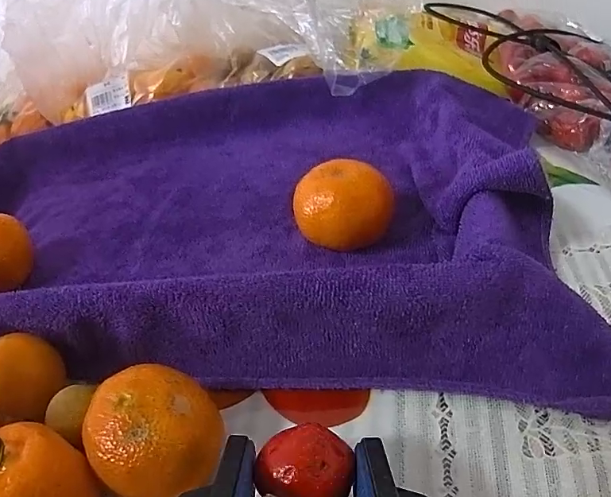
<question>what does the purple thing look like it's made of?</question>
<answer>it looks like soft, fuzzy terry cloth.</answer>
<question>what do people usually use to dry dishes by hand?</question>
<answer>a dish towel</answer>
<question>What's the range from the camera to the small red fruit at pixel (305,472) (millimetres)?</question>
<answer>98 millimeters</answer>
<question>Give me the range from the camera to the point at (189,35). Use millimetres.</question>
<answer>359 millimeters</answer>
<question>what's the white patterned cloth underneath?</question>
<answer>the purple towel</answer>
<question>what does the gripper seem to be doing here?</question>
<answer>it seems to be picking up or moving a small red fruit.</answer>
